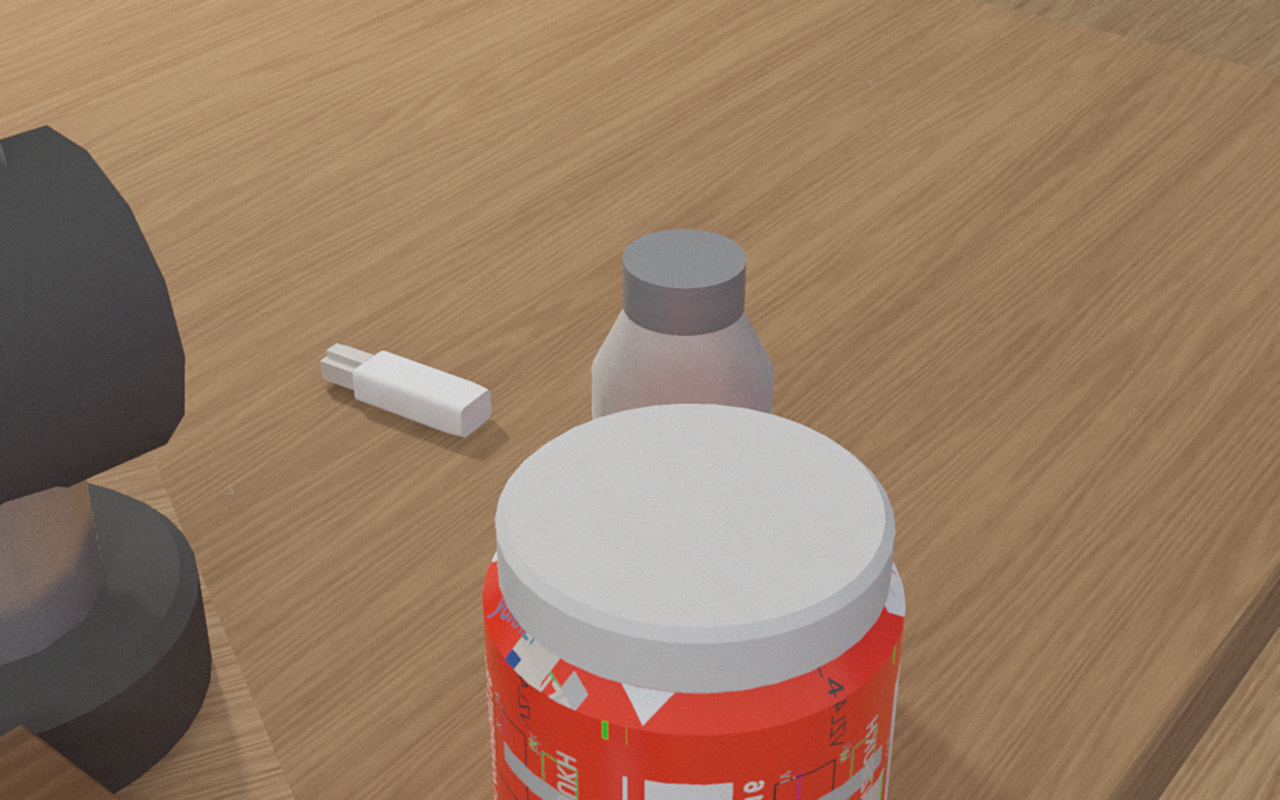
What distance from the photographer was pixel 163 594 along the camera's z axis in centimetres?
45.8

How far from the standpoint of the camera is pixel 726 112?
0.782 metres

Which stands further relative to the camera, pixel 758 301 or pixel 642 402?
pixel 758 301

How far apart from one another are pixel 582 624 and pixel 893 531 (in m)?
0.062

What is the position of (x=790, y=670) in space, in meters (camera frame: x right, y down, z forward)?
(0.026, 0.047, 0.333)

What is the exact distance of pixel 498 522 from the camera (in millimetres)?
353

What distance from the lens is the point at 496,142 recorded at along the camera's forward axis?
75.7cm

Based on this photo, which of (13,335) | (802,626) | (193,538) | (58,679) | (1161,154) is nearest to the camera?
(802,626)

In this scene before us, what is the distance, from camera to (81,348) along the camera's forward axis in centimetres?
40.6

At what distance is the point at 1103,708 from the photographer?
1.563ft

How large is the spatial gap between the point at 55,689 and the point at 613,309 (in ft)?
0.874

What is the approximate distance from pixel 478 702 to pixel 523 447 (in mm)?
115

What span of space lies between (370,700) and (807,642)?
0.180 m

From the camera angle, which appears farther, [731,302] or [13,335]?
[731,302]

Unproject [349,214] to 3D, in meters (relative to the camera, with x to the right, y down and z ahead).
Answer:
(-0.108, -0.069, 0.704)

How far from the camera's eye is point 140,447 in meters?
0.439

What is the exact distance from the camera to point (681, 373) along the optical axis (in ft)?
1.491

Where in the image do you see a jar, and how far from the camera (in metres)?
(692, 614), 0.328 metres
